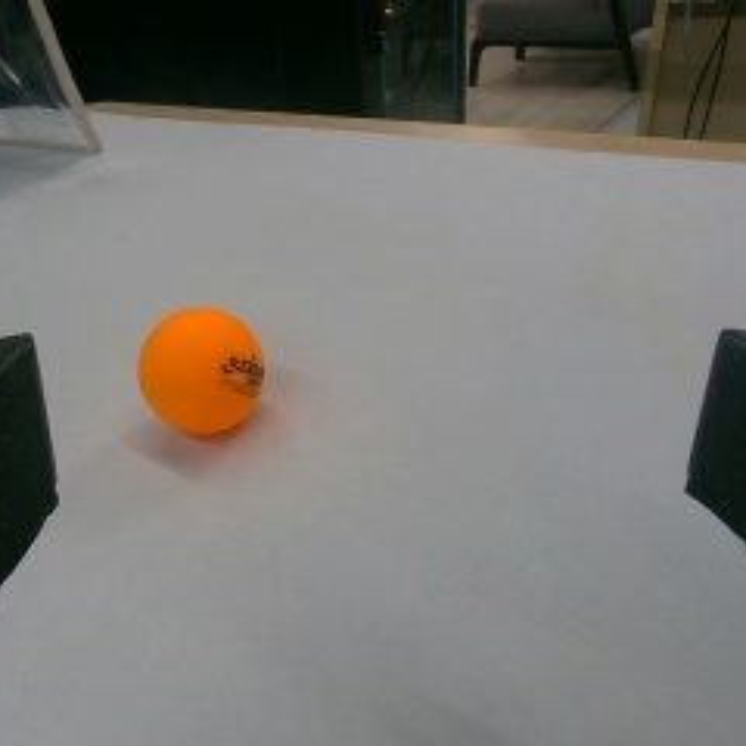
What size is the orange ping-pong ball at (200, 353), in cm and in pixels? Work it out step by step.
True span ≈ 3.9 cm
Endpoints: (200, 309), (200, 433)
Apparent span = 433 − 309 = 124 px
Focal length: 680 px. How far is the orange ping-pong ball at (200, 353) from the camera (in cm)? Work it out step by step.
Depth = focal length × true span / apparent span = 680 × 3.9 / 124 = 21.4 cm
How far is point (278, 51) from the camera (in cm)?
170.5
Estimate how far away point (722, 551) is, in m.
0.16
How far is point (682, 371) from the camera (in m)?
0.22
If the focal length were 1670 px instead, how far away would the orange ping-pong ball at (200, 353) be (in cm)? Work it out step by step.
Depth = focal length × true span / apparent span = 1670 × 3.9 / 124 = 52.5 cm
